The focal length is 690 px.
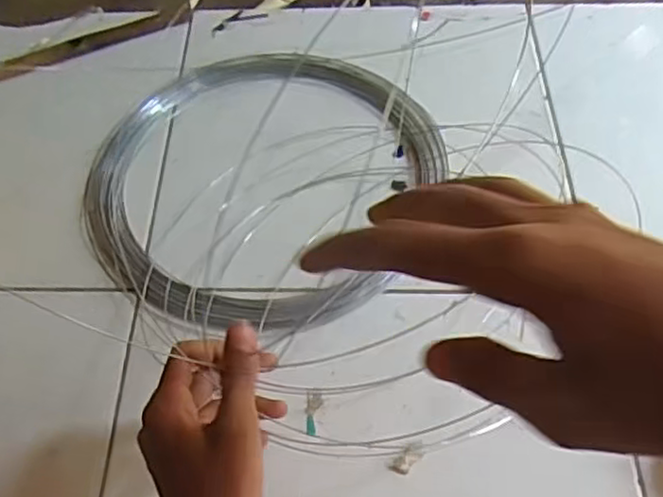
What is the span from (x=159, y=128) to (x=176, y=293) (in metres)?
0.202

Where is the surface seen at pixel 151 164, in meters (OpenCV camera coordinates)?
(-0.181, -0.084, 0.686)

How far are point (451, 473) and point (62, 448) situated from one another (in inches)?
11.79

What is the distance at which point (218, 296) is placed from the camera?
0.590 m

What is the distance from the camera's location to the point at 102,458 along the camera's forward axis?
1.714 feet

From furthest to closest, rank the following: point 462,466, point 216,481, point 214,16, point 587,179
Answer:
point 214,16
point 587,179
point 462,466
point 216,481

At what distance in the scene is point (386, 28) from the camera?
81.4cm

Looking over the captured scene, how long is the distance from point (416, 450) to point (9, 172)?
1.521 feet

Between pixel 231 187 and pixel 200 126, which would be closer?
pixel 231 187

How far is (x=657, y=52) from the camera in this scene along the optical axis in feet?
2.529

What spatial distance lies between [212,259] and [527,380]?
406 millimetres

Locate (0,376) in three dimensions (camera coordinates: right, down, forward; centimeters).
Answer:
(-28.4, 11.0, 57.6)

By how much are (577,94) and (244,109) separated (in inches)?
13.87

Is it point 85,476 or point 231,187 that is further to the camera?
point 231,187

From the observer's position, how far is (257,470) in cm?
38.8

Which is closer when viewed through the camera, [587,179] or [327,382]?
[327,382]

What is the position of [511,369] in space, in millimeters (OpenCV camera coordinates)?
(63, 43, 247)

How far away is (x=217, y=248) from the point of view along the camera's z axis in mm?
610

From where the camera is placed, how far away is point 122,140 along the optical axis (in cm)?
68.5

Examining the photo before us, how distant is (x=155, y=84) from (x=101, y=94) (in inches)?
2.42

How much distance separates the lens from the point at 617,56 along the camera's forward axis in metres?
0.769

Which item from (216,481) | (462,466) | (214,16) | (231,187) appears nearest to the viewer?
(216,481)

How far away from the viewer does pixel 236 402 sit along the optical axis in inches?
15.47
